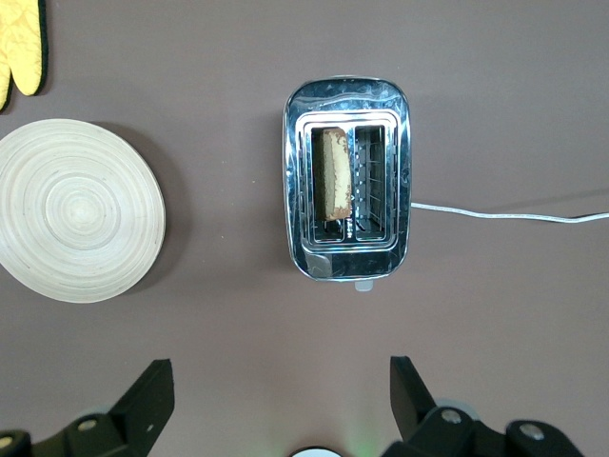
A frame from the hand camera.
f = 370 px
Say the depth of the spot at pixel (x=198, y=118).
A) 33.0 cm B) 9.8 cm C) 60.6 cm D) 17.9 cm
C
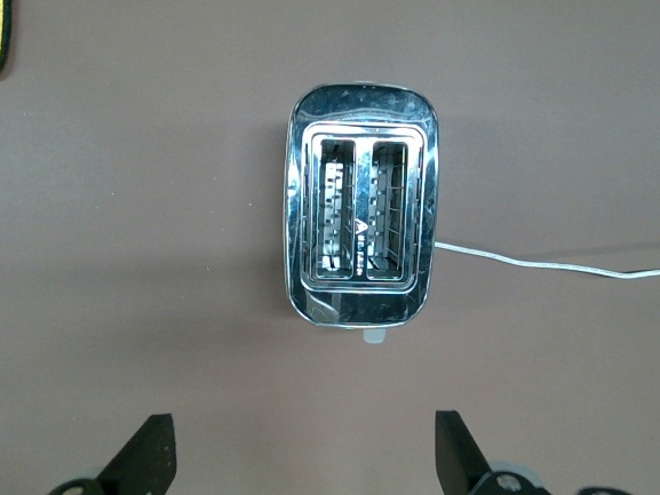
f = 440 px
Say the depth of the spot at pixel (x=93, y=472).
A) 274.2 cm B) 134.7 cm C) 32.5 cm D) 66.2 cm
D
